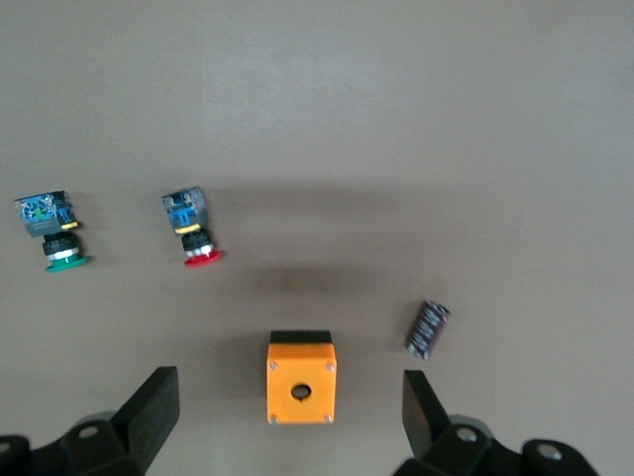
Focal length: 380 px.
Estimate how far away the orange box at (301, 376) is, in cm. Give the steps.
True size ~ 9.7 cm
Edge pixels: (301, 331), (301, 422)
Size in pixels = 422 - 331 = 91 px
Distance = focal length * true size / size in pixels = 380 * 9.7 / 91 = 40.5 cm
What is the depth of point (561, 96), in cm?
40.0
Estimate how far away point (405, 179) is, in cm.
41.4
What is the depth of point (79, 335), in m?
0.439
